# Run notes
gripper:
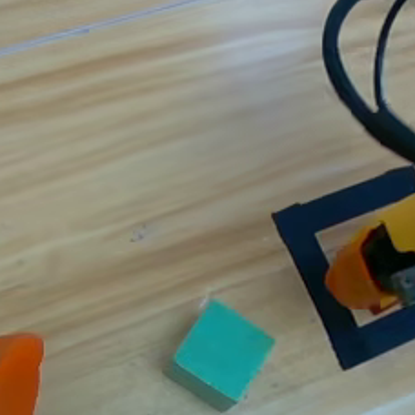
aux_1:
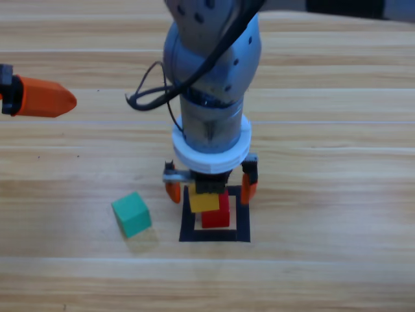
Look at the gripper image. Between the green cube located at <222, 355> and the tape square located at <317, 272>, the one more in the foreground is the green cube.
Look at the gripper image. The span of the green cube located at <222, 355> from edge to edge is 41 millimeters.
